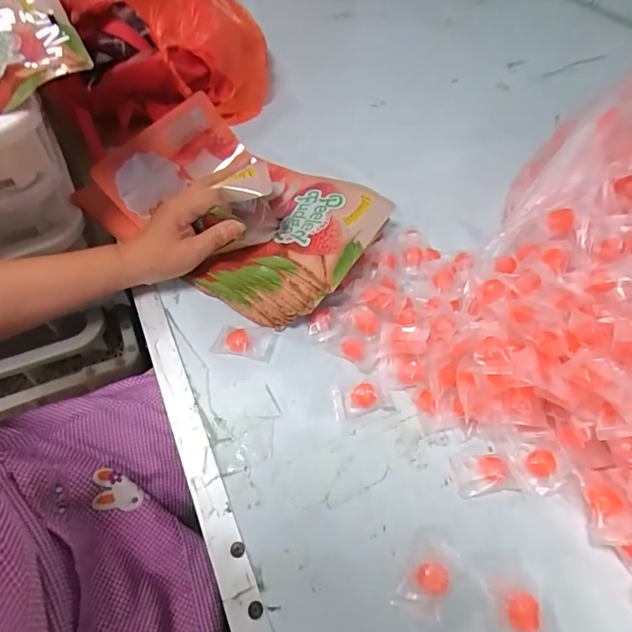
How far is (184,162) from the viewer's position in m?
0.485

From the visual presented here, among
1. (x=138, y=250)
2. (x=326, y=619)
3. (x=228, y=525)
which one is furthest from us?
(x=138, y=250)

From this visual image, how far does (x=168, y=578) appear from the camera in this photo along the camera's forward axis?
373mm

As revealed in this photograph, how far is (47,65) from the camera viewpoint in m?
0.349

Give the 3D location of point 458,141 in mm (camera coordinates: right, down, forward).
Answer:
(337, -413, 1028)

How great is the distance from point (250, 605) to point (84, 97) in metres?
0.615

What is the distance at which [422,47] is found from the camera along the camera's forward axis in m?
0.837

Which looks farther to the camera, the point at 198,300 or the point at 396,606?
the point at 198,300

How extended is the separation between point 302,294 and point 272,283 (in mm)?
30

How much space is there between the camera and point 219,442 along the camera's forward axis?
1.167ft

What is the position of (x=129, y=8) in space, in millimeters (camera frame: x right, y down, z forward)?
(-237, -389, 550)

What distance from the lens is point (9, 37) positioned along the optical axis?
0.368 m

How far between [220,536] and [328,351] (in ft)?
0.586

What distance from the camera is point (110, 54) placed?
56.9 centimetres

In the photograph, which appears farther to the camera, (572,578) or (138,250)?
(138,250)

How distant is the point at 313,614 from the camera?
0.289 meters

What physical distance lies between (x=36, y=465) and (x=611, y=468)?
44.5cm

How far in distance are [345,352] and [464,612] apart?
21.5cm

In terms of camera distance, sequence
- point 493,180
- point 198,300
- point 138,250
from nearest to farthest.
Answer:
point 138,250, point 198,300, point 493,180

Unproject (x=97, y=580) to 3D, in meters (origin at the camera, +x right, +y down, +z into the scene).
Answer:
(-0.171, 0.207, 0.339)

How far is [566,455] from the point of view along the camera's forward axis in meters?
0.342

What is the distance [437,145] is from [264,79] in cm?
59.0

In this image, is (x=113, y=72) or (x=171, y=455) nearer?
(x=171, y=455)
